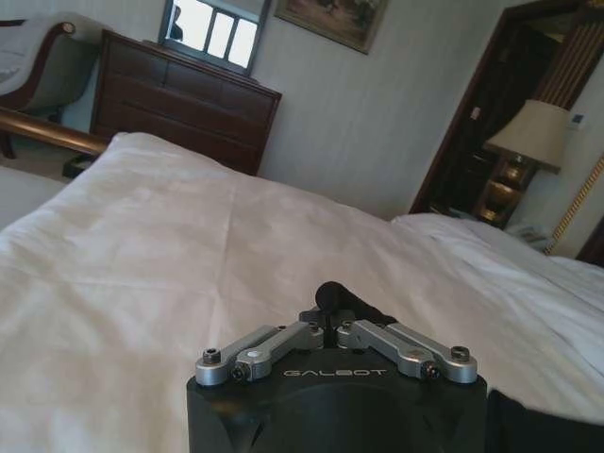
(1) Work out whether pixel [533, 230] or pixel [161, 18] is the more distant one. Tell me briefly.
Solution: Depth comparison of pixel [533, 230] and pixel [161, 18]: the farther is pixel [161, 18].
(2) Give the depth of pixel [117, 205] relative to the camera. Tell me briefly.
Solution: Pixel [117, 205] lies at roughly 676 mm from the camera.
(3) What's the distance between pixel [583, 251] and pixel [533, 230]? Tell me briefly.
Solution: Pixel [583, 251] and pixel [533, 230] are 239 mm apart.
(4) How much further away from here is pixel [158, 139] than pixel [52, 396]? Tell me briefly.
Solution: The extra depth of pixel [158, 139] over pixel [52, 396] is 888 mm.
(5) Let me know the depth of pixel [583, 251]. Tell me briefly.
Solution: Relative to the camera, pixel [583, 251] sits at a depth of 1840 mm.
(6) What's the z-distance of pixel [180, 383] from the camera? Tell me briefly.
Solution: Pixel [180, 383] lies at roughly 353 mm from the camera.
